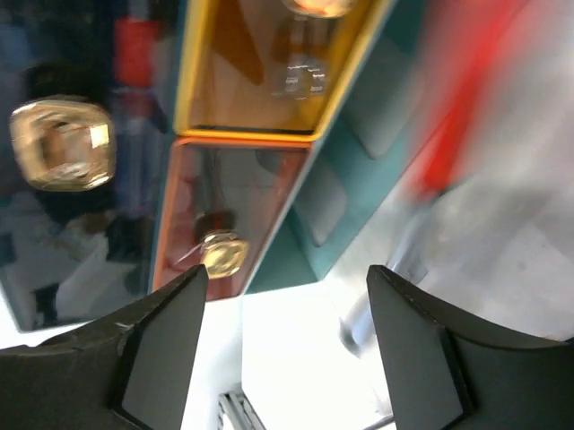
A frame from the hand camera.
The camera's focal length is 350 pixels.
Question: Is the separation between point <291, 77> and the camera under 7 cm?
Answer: no

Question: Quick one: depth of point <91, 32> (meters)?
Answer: 0.107 m

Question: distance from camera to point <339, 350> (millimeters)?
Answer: 316 mm

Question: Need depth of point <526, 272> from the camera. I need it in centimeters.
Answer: 17.6 cm

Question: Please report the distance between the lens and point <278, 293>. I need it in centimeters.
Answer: 41.3 cm

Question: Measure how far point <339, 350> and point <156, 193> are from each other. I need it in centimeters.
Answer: 22.3 cm

